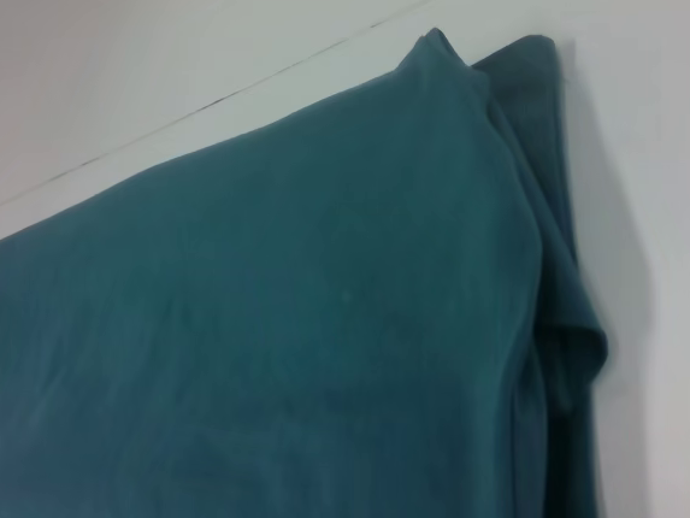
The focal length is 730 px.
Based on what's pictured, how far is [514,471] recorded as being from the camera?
219mm

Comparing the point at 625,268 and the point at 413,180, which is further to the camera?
the point at 413,180

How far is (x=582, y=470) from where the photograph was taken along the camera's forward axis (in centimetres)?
21.4

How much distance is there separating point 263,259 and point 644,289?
165 mm

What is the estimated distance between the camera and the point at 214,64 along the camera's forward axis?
1.539 feet

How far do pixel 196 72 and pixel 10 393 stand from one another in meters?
0.226

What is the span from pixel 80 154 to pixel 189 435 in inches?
10.93

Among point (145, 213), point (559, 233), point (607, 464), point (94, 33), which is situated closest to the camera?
point (607, 464)

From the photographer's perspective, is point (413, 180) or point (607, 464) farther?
point (413, 180)

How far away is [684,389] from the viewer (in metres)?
0.210

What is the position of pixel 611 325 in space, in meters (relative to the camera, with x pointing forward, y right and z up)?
(0.232, 0.084, -0.021)

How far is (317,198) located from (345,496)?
0.455 feet

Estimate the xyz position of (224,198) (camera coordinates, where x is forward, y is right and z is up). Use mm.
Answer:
(378, -63, 32)

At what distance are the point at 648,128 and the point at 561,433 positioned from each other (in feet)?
0.378

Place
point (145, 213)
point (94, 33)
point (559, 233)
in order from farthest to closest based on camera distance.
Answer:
point (94, 33) → point (145, 213) → point (559, 233)

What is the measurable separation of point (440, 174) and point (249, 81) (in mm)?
181

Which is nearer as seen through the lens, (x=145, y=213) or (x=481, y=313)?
(x=481, y=313)

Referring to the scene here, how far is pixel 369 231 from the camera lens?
304 millimetres

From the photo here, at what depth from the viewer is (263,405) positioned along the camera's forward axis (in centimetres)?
28.7

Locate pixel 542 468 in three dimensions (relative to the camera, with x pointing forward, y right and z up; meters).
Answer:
(0.220, 0.059, -0.062)

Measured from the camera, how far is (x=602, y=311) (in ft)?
0.775

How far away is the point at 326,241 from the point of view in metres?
0.314

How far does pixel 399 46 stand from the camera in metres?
0.371
